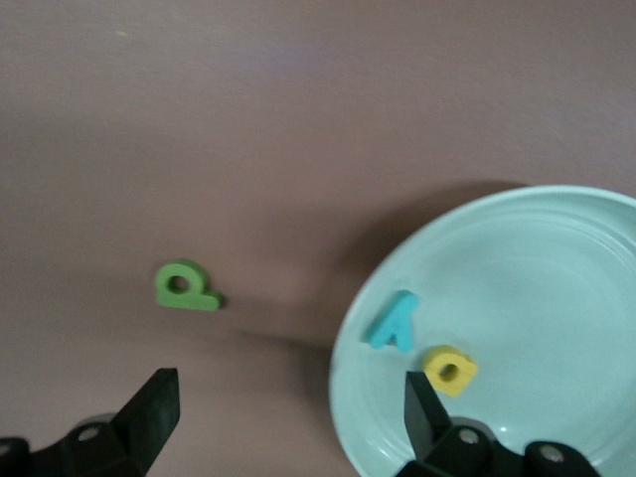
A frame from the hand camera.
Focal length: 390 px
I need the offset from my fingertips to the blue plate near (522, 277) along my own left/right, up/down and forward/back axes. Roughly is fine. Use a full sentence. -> In the end effector's own frame, reaching the blue plate near (522, 277) takes a move of 12 cm right, 4 cm up and 4 cm forward.
